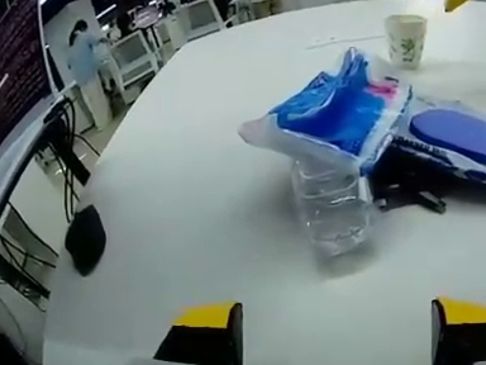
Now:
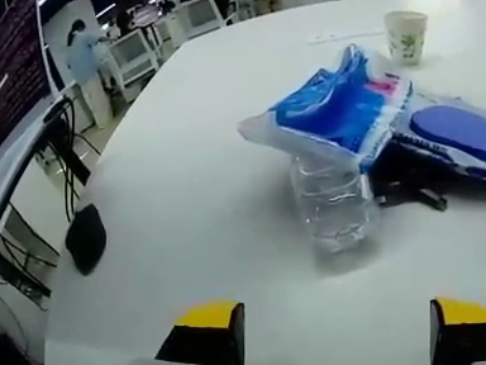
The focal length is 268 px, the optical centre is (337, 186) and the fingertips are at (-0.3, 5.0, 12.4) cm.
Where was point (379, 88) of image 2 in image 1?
[378, 91]
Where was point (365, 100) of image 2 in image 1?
[365, 104]
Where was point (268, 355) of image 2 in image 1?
[267, 356]
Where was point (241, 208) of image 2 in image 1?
[240, 210]
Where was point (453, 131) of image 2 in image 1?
[453, 134]
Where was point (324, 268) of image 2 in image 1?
[324, 270]
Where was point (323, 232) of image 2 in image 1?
[323, 235]
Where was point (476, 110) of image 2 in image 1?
[475, 114]
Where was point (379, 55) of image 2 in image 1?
[378, 58]
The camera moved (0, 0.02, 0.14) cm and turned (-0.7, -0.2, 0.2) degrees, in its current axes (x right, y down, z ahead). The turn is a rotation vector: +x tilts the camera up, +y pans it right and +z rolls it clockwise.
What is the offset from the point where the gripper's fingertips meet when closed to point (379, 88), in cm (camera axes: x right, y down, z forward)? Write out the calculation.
Match in image 1: (378, 91)
Lens distortion: small
Corrected for the turn = (378, 91) rotated by (0.7, 0.2, -0.2) degrees = (379, 87)
Parallax in y = 87 - 88 = -1 px, too small to triangulate
Depth ≈ 22.4 cm
Right of the camera ≈ 3.7 cm
Down from the camera ≈ -8.7 cm
Offset = (right, down, depth) - fingertips = (3.7, -8.7, 22.4) - (-0.3, 5.0, 12.4) = (4.0, -13.7, 10.0) cm
Would closing now pinch that exact spot? no
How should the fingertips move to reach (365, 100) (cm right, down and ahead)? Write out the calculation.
Match in image 1: (365, 104)
Lens distortion: small
Corrected for the turn = (365, 104) rotated by (0.7, 0.2, -0.2) degrees = (366, 100)
Parallax in x = 366 - 365 = 1 px, too small to triangulate
Depth ≈ 20.7 cm
Right of the camera ≈ 2.2 cm
Down from the camera ≈ -6.9 cm
Offset = (right, down, depth) - fingertips = (2.2, -6.9, 20.7) - (-0.3, 5.0, 12.4) = (2.5, -11.9, 8.3) cm
Would closing now pinch that exact spot? no
